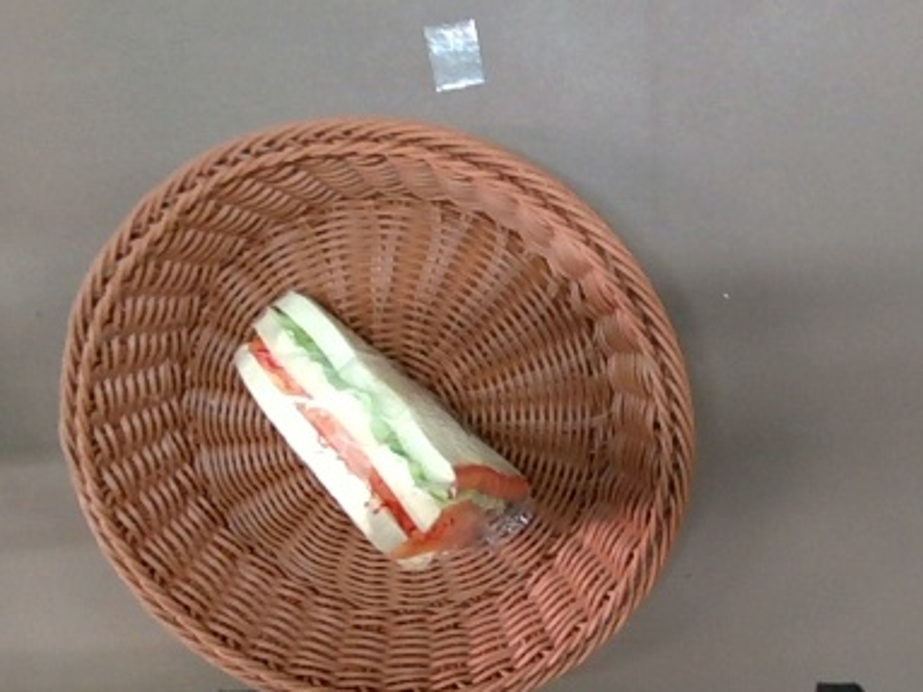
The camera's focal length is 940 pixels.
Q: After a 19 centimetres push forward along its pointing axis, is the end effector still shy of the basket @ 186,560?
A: yes
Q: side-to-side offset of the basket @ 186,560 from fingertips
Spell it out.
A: twenty centimetres to the left
